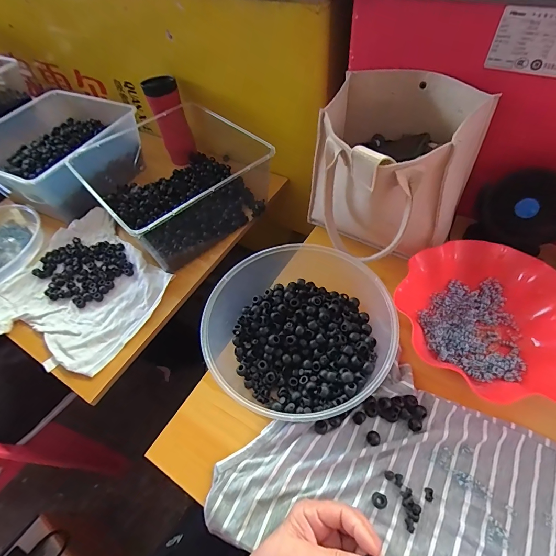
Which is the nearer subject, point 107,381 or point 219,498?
point 219,498

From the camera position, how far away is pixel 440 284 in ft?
1.609

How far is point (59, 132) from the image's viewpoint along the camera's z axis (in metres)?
0.789

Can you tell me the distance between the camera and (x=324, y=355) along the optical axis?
416 millimetres

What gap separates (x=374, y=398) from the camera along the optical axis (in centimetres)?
39.9

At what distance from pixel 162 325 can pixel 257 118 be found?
2.273 feet

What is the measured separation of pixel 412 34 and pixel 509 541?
0.621 metres

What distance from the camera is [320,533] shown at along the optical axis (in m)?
0.310

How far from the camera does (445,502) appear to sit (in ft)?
1.147

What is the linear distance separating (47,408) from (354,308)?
628mm

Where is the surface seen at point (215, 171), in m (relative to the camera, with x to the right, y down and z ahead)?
(-0.146, -0.248, 0.755)

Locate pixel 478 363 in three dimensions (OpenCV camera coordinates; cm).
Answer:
(25.9, 11.1, 41.7)

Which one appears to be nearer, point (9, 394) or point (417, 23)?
point (417, 23)

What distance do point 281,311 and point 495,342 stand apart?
29.8 cm

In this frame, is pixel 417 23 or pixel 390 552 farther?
pixel 417 23

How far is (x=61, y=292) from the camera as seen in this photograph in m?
0.610

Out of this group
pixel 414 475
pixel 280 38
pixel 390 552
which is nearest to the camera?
pixel 390 552

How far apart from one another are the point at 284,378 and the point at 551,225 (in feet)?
1.445

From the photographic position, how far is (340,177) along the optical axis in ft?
1.483

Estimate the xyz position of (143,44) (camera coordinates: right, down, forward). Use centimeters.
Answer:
(-37.2, -64.8, 89.6)

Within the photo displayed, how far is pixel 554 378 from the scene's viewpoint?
1.236 ft

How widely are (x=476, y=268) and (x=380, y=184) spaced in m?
0.220

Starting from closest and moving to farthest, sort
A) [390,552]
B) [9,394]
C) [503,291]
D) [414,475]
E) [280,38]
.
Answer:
[390,552]
[414,475]
[503,291]
[9,394]
[280,38]
